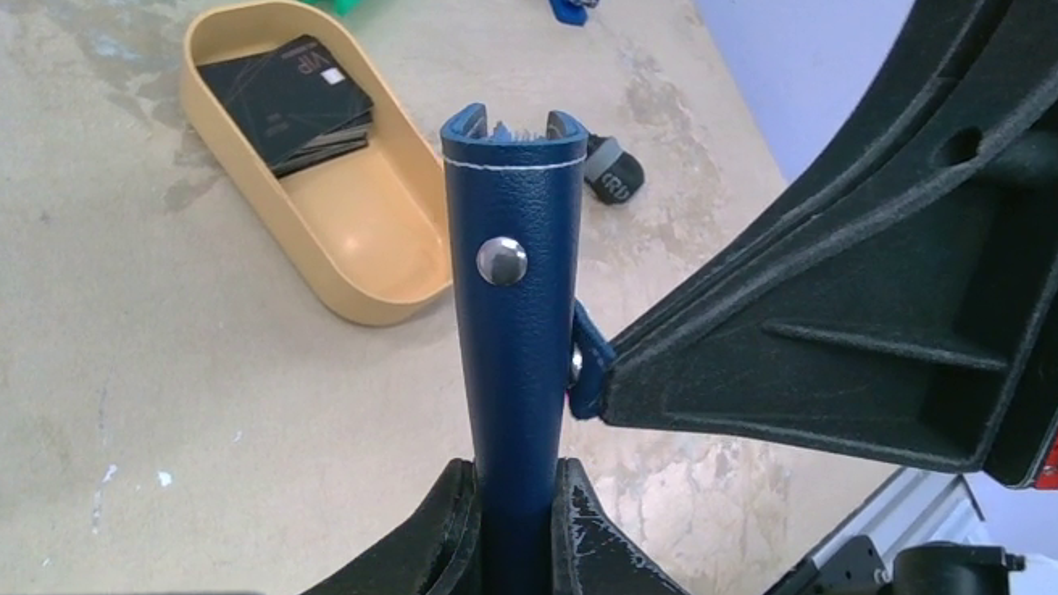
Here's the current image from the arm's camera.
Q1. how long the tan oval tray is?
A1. 191 millimeters

